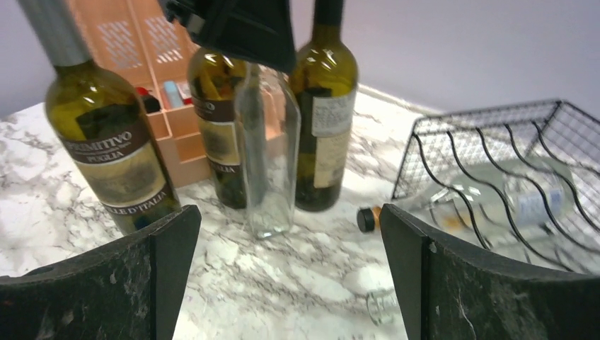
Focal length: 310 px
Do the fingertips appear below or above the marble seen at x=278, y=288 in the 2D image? above
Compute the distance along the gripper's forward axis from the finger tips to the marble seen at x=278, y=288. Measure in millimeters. 39 mm
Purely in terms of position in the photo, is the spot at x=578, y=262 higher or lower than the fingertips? lower
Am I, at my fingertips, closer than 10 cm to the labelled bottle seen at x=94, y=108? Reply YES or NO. NO
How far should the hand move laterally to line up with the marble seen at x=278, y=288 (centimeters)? 2.1 cm left
